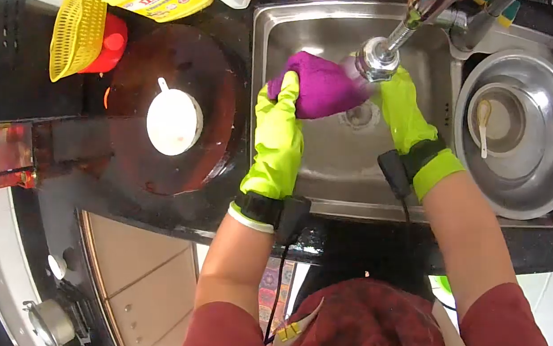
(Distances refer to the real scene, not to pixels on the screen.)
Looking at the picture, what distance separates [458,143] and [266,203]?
1.265ft

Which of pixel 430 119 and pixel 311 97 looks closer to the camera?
pixel 311 97

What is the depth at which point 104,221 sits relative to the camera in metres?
1.903

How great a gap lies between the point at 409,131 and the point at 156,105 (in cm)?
40.4

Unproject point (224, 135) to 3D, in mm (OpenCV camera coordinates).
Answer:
(-91, -65, 474)

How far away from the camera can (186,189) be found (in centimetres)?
53.5

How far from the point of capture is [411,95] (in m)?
0.370

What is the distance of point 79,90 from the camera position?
0.605 m

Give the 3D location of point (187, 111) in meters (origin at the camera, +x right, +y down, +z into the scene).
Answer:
(-0.142, -0.099, 0.414)

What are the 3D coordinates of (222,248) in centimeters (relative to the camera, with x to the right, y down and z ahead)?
(-7.3, 10.2, 35.6)

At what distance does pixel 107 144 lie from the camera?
1.941 feet

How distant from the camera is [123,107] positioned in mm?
554

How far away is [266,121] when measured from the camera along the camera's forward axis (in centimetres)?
37.1

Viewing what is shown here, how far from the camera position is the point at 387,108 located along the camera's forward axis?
1.269 feet

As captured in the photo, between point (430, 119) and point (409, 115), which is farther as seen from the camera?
point (430, 119)

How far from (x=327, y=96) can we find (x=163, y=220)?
0.447 metres

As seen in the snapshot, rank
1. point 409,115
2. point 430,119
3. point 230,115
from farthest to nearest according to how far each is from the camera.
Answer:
point 430,119 → point 230,115 → point 409,115

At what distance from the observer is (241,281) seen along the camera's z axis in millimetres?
344

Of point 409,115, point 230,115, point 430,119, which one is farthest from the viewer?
point 430,119

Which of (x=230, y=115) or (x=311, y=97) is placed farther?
(x=230, y=115)

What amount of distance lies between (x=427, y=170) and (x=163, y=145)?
41.7 cm

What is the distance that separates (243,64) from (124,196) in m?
0.434

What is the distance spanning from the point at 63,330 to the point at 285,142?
127.2 centimetres
